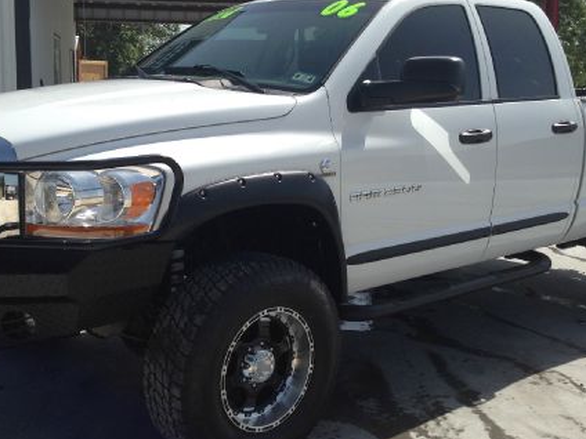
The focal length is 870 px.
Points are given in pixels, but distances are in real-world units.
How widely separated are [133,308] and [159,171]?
504 mm

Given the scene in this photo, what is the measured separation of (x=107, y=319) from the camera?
119 inches

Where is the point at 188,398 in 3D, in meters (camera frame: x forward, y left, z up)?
(3.13, 0.38, -0.64)

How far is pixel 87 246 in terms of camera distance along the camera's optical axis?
2.88m

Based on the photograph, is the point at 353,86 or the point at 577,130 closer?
the point at 353,86

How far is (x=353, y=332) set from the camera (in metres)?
5.39

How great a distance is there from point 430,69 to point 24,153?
1740mm

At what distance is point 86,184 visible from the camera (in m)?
2.92

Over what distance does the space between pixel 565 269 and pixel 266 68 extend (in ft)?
13.5

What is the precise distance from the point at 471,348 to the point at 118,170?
9.36 feet

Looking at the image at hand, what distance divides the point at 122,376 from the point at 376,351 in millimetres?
1450

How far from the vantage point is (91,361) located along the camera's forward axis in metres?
4.83

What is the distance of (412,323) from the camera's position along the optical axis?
18.3 ft

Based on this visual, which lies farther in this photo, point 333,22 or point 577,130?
point 577,130

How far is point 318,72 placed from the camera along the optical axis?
3.79m

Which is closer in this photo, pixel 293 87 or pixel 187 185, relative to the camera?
pixel 187 185

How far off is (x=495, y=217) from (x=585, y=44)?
64.0 ft

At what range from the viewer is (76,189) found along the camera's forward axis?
292 cm

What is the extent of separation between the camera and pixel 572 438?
12.7ft

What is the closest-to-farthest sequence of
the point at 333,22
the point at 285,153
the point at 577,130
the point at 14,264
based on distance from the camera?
the point at 14,264, the point at 285,153, the point at 333,22, the point at 577,130

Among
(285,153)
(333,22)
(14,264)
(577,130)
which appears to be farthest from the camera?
(577,130)

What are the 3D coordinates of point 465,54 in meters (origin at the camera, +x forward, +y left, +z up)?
(4.49, -0.89, 0.86)

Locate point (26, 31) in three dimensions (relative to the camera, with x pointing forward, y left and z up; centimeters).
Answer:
(997, 311, 220)
